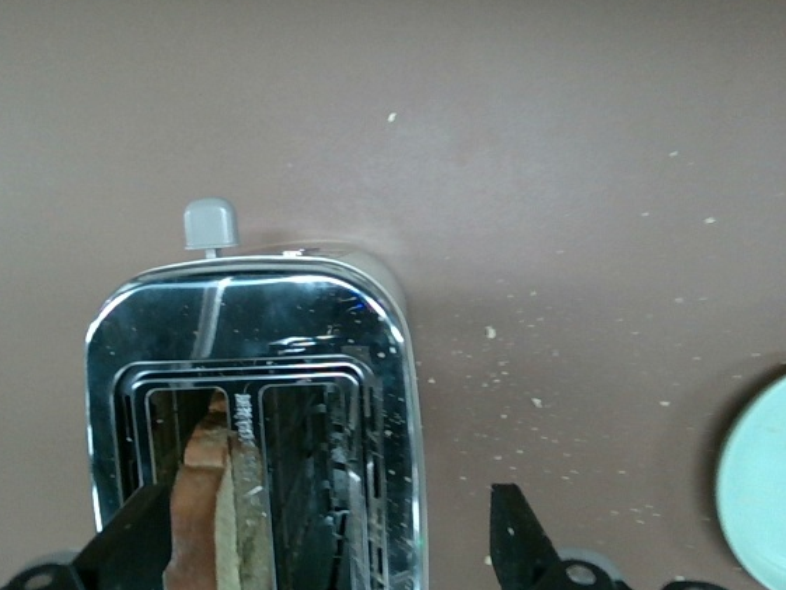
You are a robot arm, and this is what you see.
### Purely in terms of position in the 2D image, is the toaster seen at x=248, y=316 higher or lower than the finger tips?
higher

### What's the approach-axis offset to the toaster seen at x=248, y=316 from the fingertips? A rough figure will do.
approx. 0.07 m

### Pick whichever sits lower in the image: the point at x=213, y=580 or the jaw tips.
the point at x=213, y=580

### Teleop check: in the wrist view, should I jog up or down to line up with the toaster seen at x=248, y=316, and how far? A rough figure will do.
0.05 m up

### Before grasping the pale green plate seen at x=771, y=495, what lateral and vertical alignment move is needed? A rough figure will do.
0.32 m to the right, then 0.12 m down

